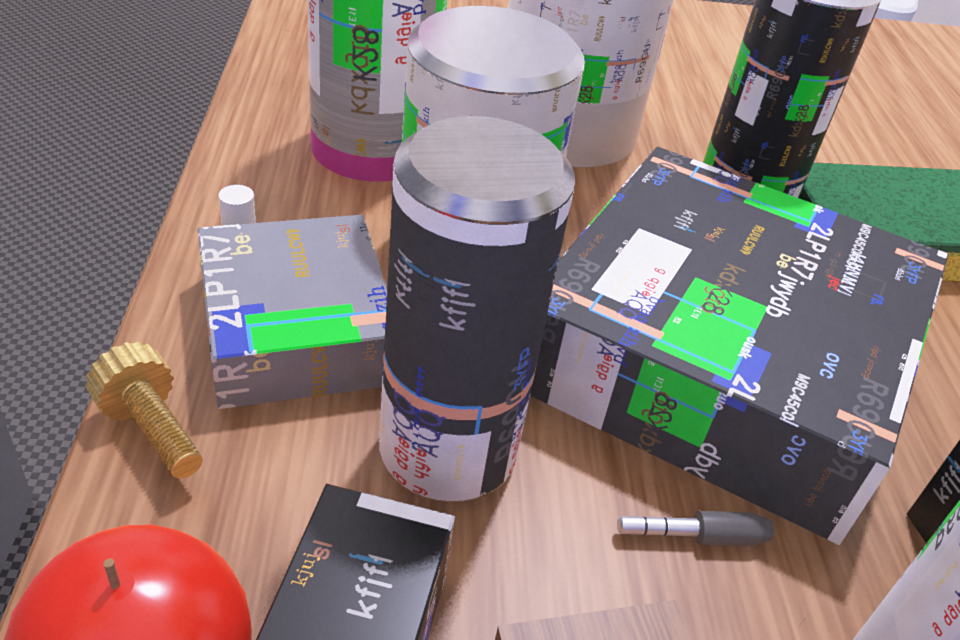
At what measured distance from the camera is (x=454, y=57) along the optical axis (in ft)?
1.169

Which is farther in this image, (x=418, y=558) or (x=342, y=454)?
(x=342, y=454)

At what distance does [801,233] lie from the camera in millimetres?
403

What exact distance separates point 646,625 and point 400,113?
0.291 m

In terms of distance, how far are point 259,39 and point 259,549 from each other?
0.388 meters

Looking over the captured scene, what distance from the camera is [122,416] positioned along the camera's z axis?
339 mm

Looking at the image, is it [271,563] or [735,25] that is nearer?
[271,563]

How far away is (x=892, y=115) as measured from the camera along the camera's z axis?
605 mm

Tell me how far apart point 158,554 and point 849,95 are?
0.555 metres

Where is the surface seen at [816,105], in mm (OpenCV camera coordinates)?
(157, -100, 420)

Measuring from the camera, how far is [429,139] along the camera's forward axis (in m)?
0.263

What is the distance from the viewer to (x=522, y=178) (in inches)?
9.96

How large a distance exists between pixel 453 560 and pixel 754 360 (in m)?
0.133

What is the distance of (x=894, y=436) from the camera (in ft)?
1.035

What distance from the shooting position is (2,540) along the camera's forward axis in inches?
42.04

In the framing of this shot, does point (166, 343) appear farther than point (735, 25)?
No

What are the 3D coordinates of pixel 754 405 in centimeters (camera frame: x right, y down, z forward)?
(9.8, 3.0, 32.0)
